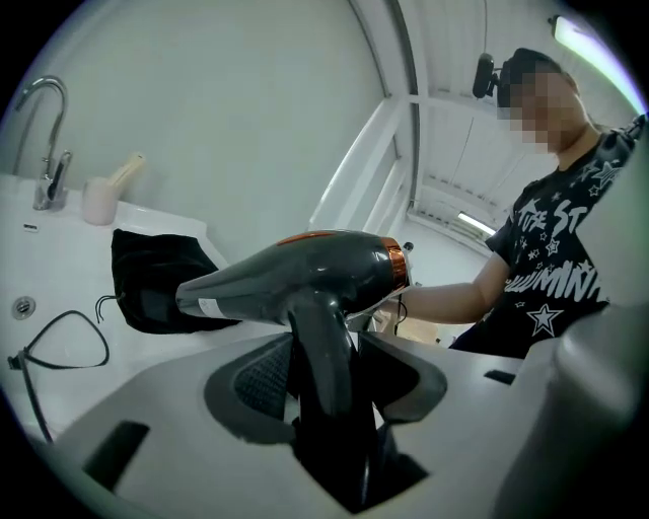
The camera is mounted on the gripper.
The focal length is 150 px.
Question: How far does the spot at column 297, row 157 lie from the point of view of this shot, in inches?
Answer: 30.8 inches

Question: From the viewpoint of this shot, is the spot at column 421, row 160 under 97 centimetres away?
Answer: no

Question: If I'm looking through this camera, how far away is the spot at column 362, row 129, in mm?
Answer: 1078 millimetres

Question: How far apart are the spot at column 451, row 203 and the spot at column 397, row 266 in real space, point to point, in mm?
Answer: 3455 millimetres

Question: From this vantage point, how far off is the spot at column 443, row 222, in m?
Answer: 3.096 metres

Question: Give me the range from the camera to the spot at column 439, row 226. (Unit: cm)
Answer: 309.0 centimetres

